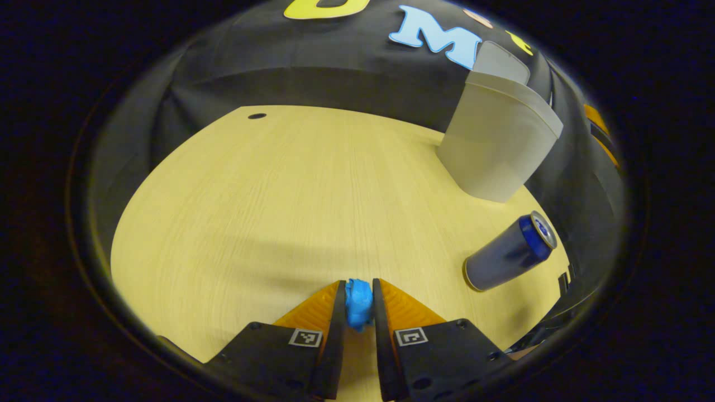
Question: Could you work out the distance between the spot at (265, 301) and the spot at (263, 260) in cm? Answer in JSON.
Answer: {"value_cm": 4.9}

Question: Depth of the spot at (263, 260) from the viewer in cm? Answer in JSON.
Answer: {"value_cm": 15.6}

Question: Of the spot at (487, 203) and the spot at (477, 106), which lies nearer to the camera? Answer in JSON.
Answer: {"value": "spot at (477, 106)"}

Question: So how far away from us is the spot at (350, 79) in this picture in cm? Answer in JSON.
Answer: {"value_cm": 45.8}

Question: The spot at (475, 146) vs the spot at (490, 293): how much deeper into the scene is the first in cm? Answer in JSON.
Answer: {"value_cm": 12.3}

